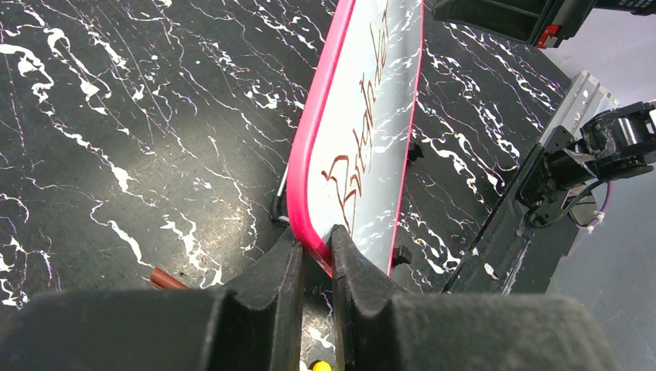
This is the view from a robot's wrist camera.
**Question:** Between the surface at (206, 214) and the surface at (312, 117), which is at greater depth?
**Answer:** The surface at (206, 214)

**Question:** Between the surface at (583, 49) and the surface at (169, 93), which is at greater depth?
**Answer:** The surface at (583, 49)

**Question:** Between the surface at (312, 355) and the surface at (506, 219), which is at greater depth?
**Answer:** The surface at (506, 219)

**Question:** Tell me if the surface at (465, 275) is nearer to the camera than 0.6 m.
**Answer:** Yes

**Question:** Between the surface at (169, 93) and the surface at (465, 275), what's the distance?
**Answer:** About 0.425 m

**Question:** Give an estimate of the distance between the surface at (312, 117) and the surface at (206, 214).
**Answer:** About 0.275 m

